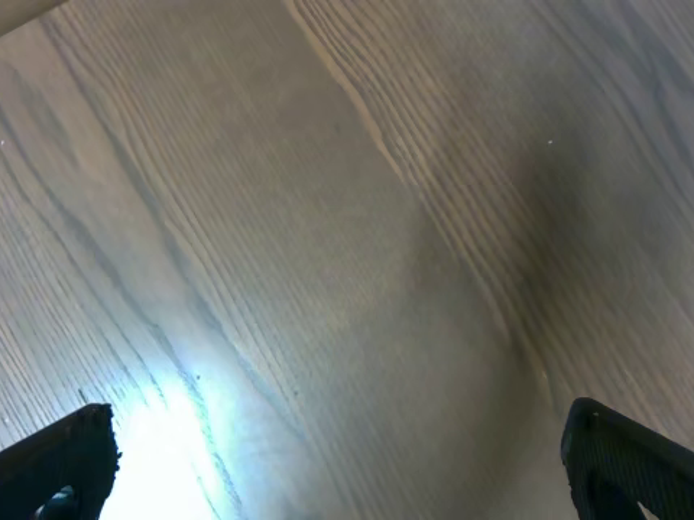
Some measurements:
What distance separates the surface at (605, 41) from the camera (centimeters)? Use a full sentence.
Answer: From the viewpoint of this photo, the surface at (605, 41) is 43.8 centimeters away.
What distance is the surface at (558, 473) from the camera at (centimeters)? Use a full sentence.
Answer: Along the camera's viewing axis, the surface at (558, 473) is 38.3 centimeters out.
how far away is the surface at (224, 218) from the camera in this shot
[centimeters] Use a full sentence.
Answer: The surface at (224, 218) lies at roughly 38.3 centimeters from the camera.
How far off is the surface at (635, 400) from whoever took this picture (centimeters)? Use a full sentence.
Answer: The camera's distance to the surface at (635, 400) comes out to 39.7 centimeters.
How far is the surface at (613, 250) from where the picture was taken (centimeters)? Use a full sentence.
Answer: The surface at (613, 250) appears at a camera distance of 41.2 centimeters.
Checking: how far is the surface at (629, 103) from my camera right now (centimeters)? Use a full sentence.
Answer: The camera is separated from the surface at (629, 103) by 43.2 centimeters.
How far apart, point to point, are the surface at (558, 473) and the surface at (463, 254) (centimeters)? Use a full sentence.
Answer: As the crow flies, the surface at (558, 473) to the surface at (463, 254) is 19.2 centimeters.
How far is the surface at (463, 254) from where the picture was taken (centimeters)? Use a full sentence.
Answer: The surface at (463, 254) lies at roughly 39.9 centimeters from the camera.
